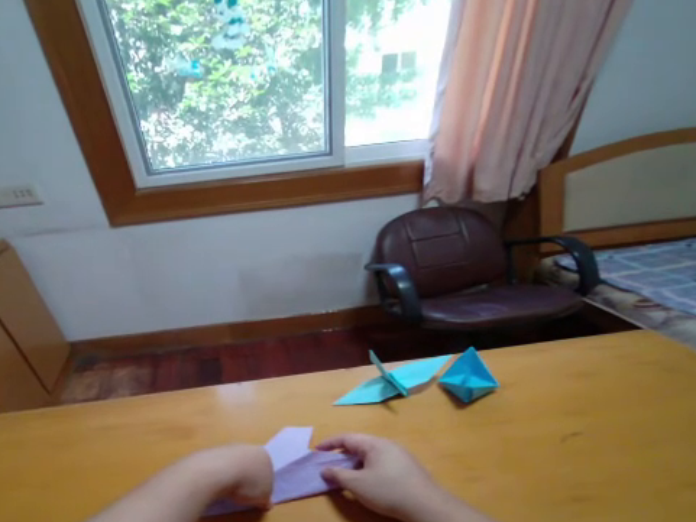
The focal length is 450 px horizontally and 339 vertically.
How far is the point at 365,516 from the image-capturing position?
37.0 centimetres

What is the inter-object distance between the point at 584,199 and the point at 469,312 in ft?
2.690

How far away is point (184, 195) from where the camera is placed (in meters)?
1.674

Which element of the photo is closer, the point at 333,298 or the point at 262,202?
the point at 262,202

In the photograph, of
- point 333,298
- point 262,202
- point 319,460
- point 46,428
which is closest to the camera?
point 319,460

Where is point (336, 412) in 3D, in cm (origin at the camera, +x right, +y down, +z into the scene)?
(-0.9, 24.0, 51.6)

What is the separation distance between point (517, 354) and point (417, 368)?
152 mm

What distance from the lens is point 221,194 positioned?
5.654 feet

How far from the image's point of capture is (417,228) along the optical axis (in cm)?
184.7

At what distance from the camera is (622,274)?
175.3 cm

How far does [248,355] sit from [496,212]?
1194 mm

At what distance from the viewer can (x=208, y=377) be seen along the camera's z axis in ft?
5.082

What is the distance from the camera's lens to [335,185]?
1.824m

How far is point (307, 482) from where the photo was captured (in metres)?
0.386

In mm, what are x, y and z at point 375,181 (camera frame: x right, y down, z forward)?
(82, -370, 1894)

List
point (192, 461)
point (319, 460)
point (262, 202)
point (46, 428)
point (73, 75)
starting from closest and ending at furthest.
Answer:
point (192, 461), point (319, 460), point (46, 428), point (73, 75), point (262, 202)

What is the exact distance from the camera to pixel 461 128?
5.928 ft

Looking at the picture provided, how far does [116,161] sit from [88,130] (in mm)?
136

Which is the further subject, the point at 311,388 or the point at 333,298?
the point at 333,298

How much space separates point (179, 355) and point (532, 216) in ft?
5.058

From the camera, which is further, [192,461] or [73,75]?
[73,75]

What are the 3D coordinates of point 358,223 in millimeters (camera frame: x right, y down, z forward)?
(27, -179, 1941)

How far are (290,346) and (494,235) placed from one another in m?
0.988
